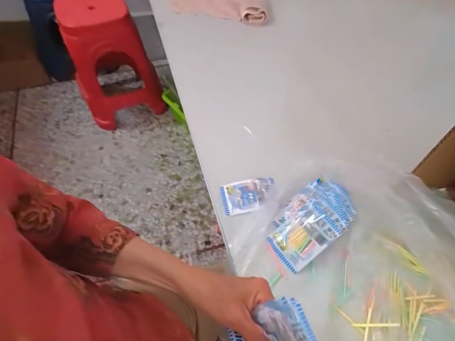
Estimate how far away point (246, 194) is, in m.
0.52
